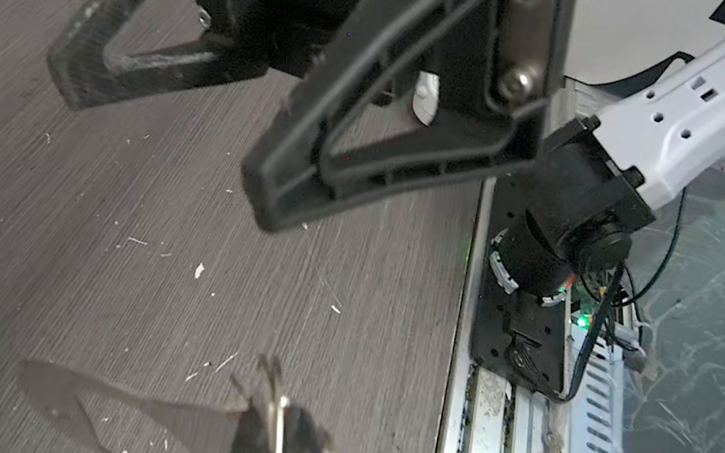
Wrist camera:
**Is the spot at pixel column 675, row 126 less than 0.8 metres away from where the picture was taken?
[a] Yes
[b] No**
[a]

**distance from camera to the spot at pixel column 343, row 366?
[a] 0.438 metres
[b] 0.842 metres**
[a]

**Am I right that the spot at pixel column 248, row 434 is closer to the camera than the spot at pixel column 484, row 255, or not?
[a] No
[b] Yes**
[b]

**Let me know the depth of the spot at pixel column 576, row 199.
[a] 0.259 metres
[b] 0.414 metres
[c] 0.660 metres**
[b]

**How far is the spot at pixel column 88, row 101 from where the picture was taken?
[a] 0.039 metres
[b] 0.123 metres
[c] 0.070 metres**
[b]

